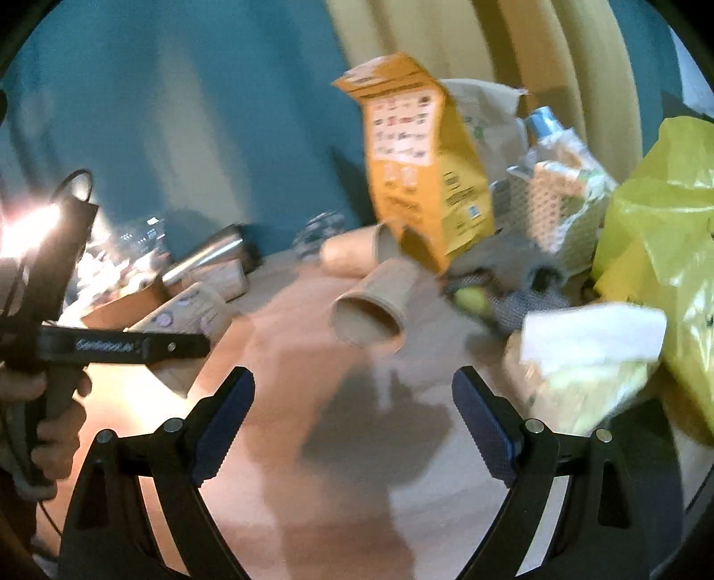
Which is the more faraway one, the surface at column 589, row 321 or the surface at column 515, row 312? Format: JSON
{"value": "surface at column 515, row 312"}

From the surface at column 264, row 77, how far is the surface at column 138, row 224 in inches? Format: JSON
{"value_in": 14}

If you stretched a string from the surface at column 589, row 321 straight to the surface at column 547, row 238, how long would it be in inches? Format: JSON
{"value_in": 6}

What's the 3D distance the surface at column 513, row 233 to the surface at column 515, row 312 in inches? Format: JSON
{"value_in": 4}

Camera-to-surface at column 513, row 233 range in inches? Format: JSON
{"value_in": 11}

